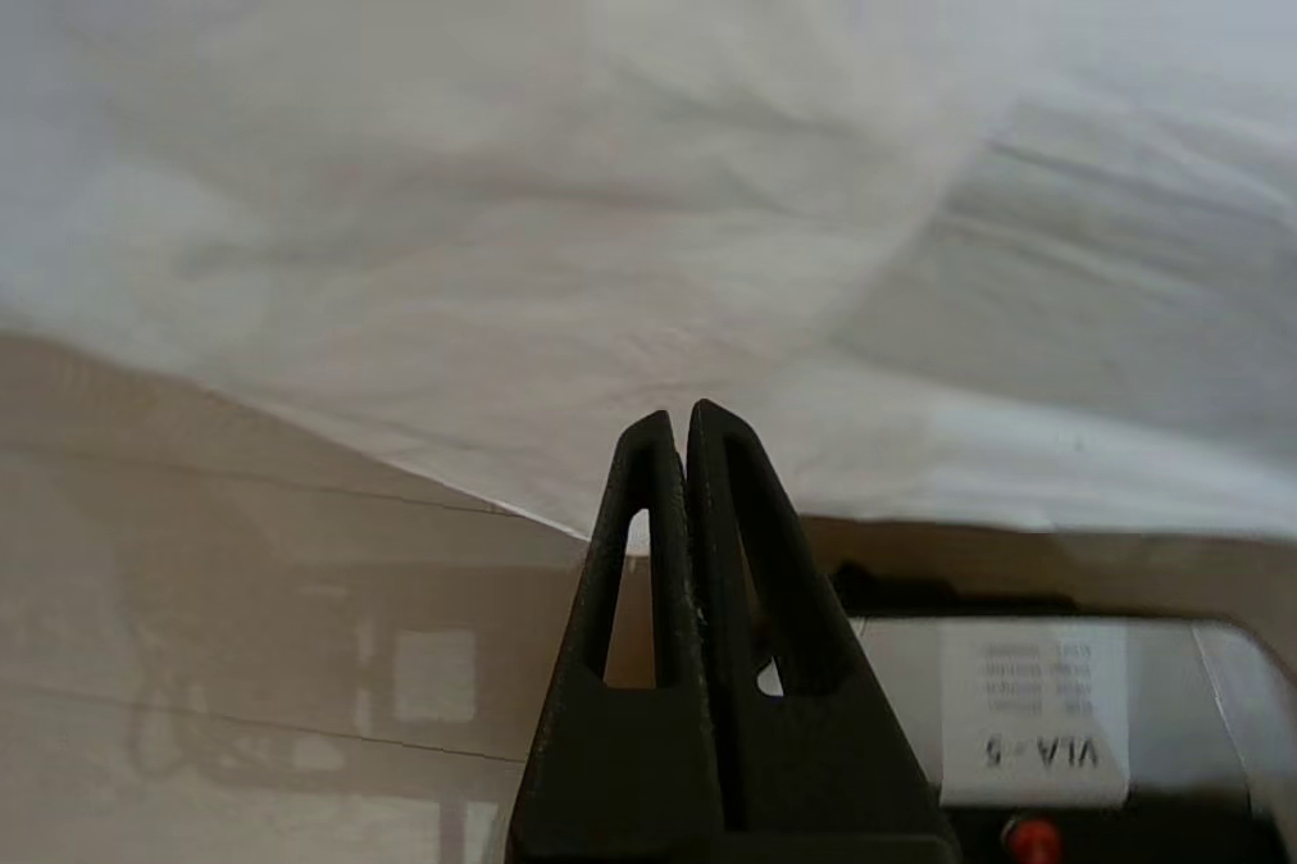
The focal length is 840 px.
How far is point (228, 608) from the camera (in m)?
0.69
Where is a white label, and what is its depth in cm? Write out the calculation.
Location: (1037, 747)
Edges: (942, 712), (1125, 712)
Size in the image = 1125 - 942 = 183 px
Real size ~ 10.2 cm
Depth = focal length * real size / size in the image = 840 * 10.2 / 183 = 46.8 cm
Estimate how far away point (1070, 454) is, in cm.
37.3
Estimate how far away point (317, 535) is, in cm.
69.0
